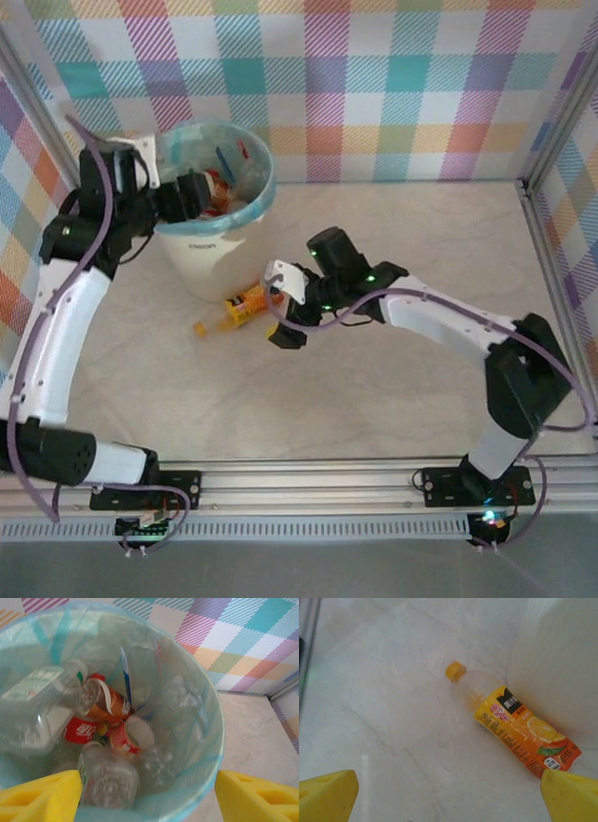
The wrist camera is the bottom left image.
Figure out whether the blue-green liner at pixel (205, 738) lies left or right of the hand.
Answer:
right
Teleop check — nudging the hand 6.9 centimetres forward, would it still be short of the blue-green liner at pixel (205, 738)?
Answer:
Yes
